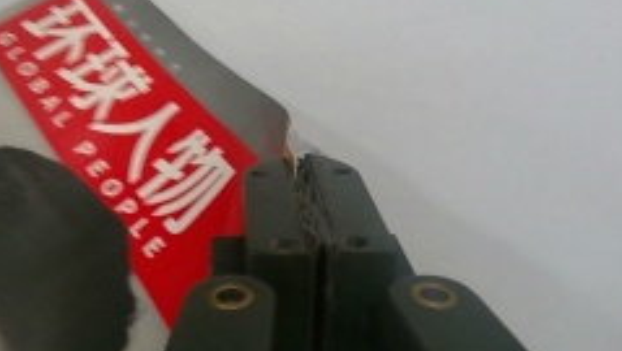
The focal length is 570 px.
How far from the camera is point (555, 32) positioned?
0.741 ft

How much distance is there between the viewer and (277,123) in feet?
0.656

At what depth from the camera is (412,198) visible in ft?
0.611

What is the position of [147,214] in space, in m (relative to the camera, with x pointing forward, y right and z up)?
(0.180, -0.054, -0.013)

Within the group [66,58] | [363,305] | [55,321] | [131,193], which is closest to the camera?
[363,305]

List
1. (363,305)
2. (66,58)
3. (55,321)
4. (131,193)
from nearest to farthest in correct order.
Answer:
(363,305), (55,321), (131,193), (66,58)

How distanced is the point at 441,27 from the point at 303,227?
0.523 ft

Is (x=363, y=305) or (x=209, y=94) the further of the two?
(x=209, y=94)

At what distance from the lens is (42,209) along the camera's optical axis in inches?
7.05

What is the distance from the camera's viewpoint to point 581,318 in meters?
0.168

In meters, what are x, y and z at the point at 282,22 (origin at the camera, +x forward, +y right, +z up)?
(0.226, -0.012, 0.062)

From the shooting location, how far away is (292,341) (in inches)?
3.23

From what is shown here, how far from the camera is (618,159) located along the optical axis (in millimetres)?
196

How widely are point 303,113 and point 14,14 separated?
133mm

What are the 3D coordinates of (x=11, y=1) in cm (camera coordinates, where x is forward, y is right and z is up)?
(22.9, -12.9, 7.6)

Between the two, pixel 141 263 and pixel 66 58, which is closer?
pixel 141 263

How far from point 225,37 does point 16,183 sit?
96mm

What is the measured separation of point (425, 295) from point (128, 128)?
14.9 centimetres

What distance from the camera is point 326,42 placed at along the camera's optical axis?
221 mm

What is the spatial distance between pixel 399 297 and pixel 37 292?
5.22 inches

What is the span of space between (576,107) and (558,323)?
80 millimetres

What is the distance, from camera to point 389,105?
8.11 inches
